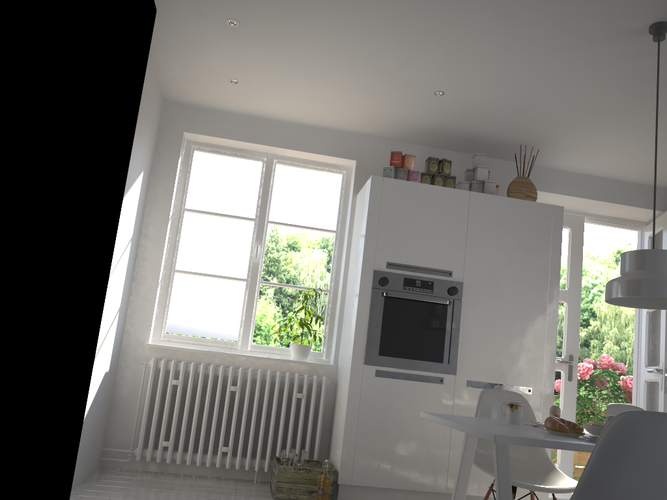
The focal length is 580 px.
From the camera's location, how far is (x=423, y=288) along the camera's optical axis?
3.76 meters

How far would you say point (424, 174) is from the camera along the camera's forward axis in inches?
156

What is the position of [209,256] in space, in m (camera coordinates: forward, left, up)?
(4.28, 0.92, 0.12)

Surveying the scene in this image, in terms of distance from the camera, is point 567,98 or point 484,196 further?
point 484,196

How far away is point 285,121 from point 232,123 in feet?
1.29

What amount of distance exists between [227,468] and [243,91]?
2.51m

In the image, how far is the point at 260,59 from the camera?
11.3 feet

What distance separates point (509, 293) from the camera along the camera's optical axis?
3865 millimetres

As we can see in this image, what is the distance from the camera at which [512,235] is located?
154 inches

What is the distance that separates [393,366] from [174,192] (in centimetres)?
198

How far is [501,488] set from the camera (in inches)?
82.5

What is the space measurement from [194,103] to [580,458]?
5173 mm

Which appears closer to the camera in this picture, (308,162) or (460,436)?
(460,436)

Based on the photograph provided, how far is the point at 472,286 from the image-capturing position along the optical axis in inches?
151

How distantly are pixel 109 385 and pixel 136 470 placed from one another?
0.61 m

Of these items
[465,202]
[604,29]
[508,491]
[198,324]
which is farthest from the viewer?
[198,324]

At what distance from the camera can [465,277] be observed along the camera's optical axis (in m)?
3.83

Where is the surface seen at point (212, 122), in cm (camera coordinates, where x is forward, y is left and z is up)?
(423, 89, 110)

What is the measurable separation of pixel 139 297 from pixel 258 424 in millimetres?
1205

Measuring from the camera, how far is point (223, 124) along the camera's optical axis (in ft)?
13.9

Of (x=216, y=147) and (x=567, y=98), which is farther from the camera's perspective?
(x=216, y=147)

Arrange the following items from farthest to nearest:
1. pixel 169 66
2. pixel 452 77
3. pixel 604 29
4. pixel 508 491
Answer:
pixel 169 66 > pixel 452 77 > pixel 604 29 > pixel 508 491

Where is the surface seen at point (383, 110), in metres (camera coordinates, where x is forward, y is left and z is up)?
(3.94, -0.34, 1.11)
